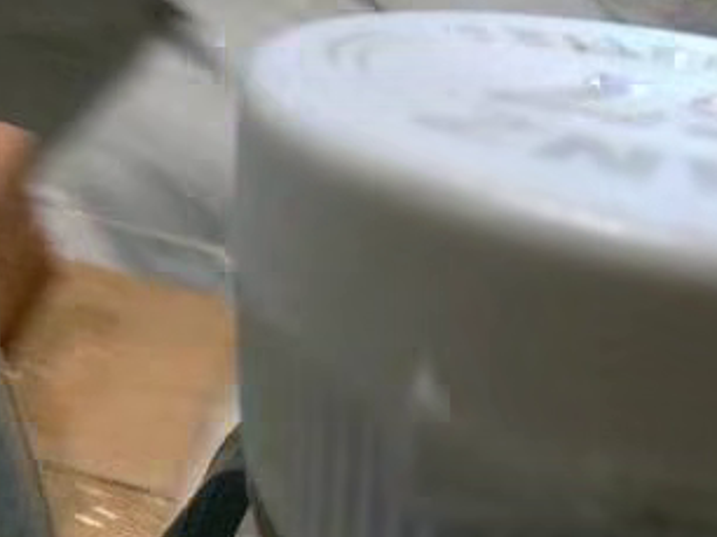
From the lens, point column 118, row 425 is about 90.0 centimeters away.
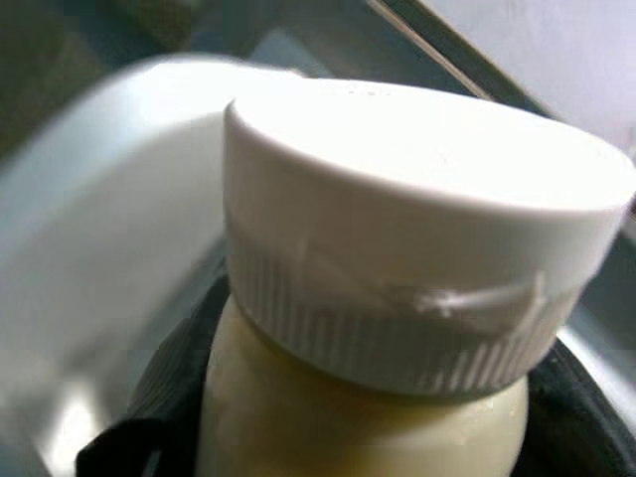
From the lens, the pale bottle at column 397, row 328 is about 6.0 centimeters away.
